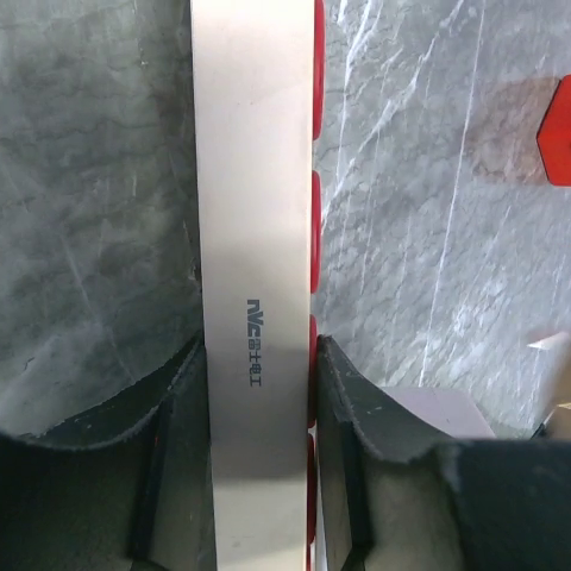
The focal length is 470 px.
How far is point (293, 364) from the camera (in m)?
0.128
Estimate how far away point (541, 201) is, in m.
0.367
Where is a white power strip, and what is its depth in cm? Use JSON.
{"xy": [252, 44], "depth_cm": 10.5}
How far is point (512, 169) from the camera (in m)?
0.317
